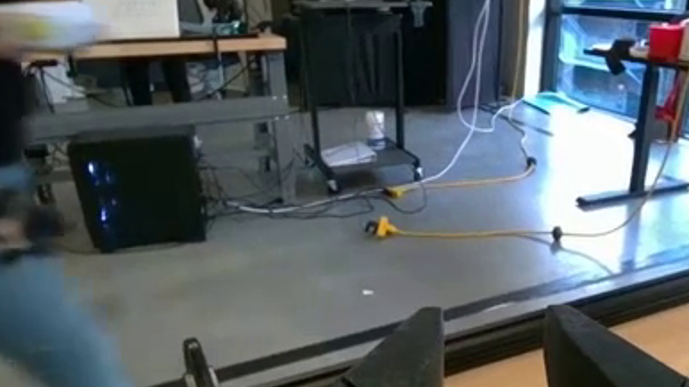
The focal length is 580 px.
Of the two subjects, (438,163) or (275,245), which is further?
(438,163)

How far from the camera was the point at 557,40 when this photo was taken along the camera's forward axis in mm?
4954

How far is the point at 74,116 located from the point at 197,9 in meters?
0.77

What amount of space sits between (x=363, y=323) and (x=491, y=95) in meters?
3.42

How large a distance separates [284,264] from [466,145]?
2104 mm

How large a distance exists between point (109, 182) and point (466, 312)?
164.9 centimetres

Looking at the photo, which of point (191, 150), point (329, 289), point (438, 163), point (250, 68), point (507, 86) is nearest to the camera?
point (329, 289)

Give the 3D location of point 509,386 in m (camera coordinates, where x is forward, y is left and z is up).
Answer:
(0.366, -0.110, -0.129)

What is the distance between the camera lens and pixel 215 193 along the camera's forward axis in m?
3.19

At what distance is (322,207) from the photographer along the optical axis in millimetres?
3180

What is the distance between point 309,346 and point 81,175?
4.436 ft

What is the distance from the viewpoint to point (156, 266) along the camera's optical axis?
8.552ft

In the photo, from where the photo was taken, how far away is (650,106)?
2.97 meters

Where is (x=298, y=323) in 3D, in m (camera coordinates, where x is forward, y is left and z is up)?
(2.094, 0.154, -0.469)

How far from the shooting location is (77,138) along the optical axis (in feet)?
8.81

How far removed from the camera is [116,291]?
2396mm

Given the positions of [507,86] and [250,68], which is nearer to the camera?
[250,68]

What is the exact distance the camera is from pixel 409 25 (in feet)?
11.18

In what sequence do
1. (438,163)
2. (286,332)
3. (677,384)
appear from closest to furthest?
(677,384)
(286,332)
(438,163)

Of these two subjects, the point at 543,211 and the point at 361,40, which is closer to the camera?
the point at 543,211

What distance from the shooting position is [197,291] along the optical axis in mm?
2374

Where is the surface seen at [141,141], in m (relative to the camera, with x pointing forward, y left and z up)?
(2.665, 0.849, 0.215)

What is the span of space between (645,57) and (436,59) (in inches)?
92.95
